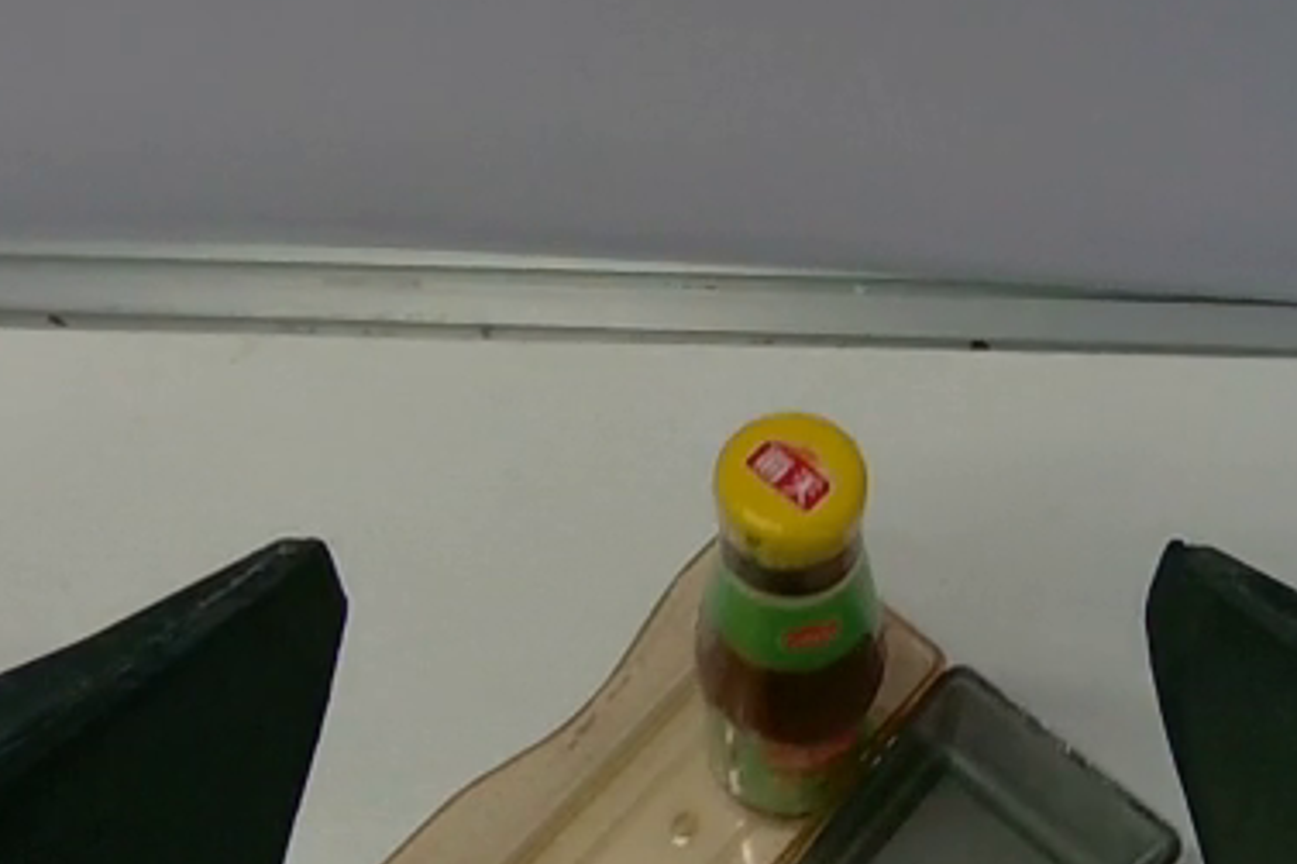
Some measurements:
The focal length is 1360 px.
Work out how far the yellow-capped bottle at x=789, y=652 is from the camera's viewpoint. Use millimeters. 322 mm.
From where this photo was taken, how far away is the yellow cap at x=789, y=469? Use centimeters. 28.8 cm.
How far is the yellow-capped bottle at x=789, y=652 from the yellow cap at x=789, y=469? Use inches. 2.2 in.
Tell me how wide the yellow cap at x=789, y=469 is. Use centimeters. 3.1 cm.
